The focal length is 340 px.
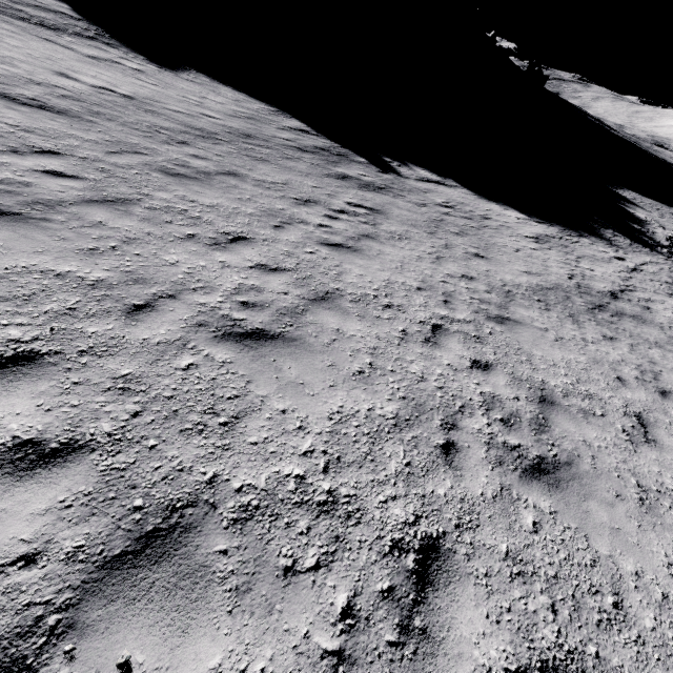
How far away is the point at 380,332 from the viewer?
5.58 m

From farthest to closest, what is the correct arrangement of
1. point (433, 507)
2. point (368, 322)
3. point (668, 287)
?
point (668, 287)
point (368, 322)
point (433, 507)

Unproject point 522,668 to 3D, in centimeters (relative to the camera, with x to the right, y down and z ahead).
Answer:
(141, 252, 255)

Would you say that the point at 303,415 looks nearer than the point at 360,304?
Yes

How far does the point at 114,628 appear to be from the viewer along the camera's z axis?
6.61 ft

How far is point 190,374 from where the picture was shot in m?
3.63

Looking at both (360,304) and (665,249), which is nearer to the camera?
(360,304)

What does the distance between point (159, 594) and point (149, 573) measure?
0.15m

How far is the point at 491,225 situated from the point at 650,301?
6597 mm

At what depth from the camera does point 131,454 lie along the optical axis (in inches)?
110

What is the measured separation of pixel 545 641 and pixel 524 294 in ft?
28.5

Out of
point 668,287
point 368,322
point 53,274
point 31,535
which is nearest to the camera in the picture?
point 31,535

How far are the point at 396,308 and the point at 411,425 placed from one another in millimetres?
2819

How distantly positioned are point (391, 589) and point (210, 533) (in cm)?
149

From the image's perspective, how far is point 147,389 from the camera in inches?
131

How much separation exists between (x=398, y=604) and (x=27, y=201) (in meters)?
7.04

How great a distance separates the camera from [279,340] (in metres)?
4.57

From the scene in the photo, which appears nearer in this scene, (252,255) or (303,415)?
(303,415)

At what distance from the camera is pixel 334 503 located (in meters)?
3.07

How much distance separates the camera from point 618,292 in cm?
1260

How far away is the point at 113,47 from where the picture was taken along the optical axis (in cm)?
1844

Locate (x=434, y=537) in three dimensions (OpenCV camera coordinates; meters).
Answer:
(0.91, 1.87, 3.13)

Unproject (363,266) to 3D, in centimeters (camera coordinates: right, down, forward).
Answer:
(59, -155, 746)
